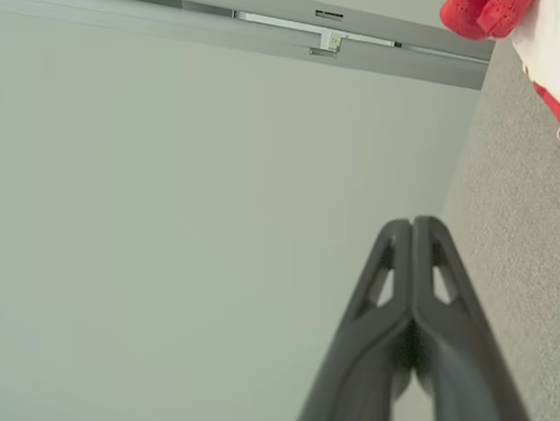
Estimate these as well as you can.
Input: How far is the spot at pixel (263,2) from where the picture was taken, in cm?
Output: Roughly 55.3 centimetres from the viewpoint.
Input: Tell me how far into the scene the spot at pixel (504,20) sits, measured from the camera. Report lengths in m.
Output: The spot at pixel (504,20) sits about 0.203 metres away.
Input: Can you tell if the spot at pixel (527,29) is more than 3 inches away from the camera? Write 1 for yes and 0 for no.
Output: 1
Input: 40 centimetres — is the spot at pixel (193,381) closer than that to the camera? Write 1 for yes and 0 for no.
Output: 0
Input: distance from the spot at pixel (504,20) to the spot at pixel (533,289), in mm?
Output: I get 113 millimetres.
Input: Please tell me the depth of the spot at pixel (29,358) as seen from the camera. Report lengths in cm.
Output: It's 81.2 centimetres away.
